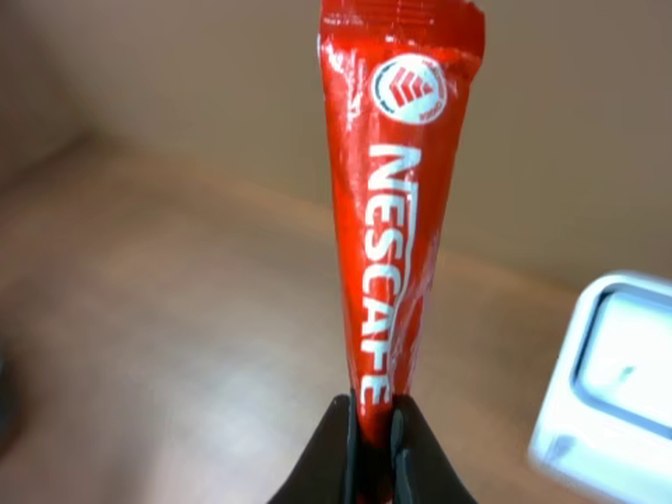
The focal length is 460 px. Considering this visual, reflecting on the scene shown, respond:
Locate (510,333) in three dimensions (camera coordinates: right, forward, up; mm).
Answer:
(150, 377, -70)

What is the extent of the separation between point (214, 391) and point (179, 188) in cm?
32.2

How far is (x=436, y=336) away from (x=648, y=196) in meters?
0.195

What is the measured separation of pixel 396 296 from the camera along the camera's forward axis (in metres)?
0.077

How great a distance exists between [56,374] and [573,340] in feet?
1.483

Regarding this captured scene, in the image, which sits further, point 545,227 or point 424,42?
point 545,227

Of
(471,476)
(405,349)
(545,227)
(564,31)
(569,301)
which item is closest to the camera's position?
(405,349)

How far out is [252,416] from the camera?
14.87 inches

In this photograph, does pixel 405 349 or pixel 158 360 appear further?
pixel 158 360

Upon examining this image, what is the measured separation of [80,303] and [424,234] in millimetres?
525

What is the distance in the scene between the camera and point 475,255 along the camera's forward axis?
1.420 ft

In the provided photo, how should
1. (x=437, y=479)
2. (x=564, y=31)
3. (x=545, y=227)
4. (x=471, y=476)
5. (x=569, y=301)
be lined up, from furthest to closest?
(x=569, y=301) → (x=545, y=227) → (x=471, y=476) → (x=564, y=31) → (x=437, y=479)

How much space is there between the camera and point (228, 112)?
1.715 ft

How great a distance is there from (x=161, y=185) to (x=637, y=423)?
1.965 feet

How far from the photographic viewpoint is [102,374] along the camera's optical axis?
43.8 cm

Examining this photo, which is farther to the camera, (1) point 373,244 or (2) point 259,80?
(2) point 259,80

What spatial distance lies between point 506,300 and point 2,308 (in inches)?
21.11

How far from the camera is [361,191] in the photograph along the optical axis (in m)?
0.074

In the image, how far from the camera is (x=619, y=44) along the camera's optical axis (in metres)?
0.236

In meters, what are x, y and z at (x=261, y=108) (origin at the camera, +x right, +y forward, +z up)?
(-0.076, 0.480, 0.149)

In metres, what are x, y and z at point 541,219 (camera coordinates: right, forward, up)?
(0.166, 0.354, 0.027)

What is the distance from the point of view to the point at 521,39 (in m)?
0.268

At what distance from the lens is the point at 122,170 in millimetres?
687
